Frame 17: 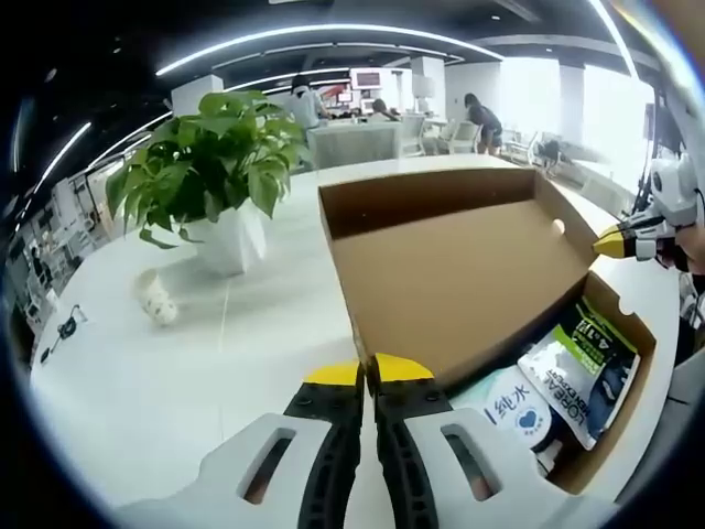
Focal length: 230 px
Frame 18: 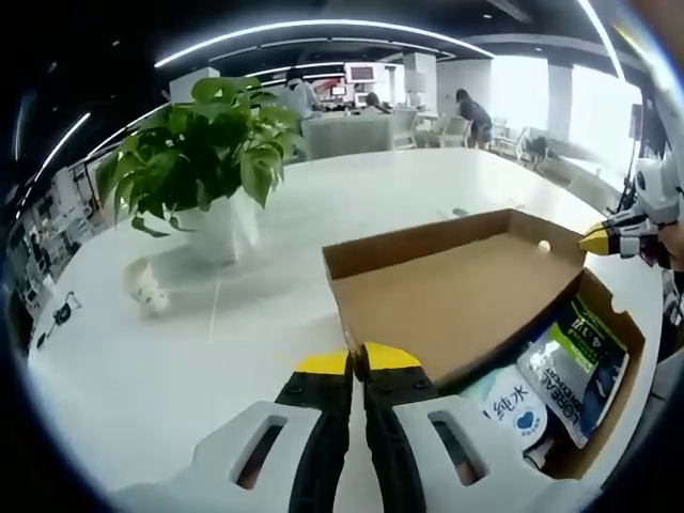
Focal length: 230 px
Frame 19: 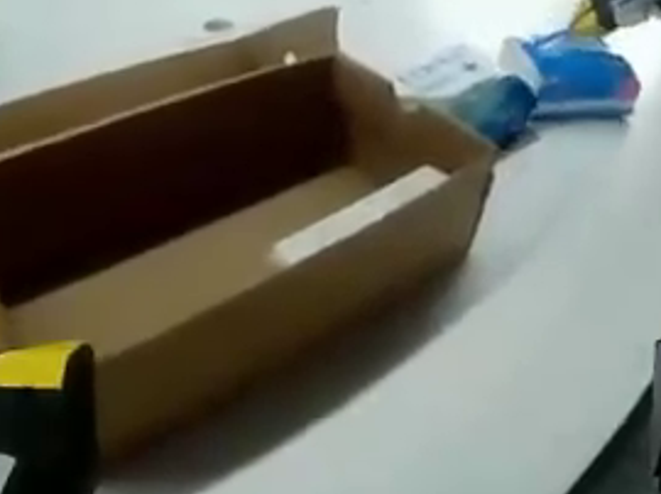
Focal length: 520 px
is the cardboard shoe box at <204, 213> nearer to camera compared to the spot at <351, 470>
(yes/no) no
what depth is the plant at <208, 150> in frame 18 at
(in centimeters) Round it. 23 centimeters
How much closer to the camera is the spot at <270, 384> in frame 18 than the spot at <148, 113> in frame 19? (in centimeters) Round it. 10 centimeters
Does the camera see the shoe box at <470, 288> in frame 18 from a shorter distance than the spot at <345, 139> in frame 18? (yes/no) yes
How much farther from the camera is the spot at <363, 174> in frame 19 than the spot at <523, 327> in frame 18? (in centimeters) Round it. 27 centimeters
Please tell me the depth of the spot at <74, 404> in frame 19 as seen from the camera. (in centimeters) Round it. 9 centimeters
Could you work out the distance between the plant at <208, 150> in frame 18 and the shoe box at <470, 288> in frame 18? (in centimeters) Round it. 35 centimeters
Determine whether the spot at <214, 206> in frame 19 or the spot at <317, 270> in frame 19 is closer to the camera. the spot at <317, 270> in frame 19
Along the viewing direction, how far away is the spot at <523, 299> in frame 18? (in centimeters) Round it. 17 centimeters
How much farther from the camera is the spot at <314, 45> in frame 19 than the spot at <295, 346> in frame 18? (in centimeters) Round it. 16 centimeters
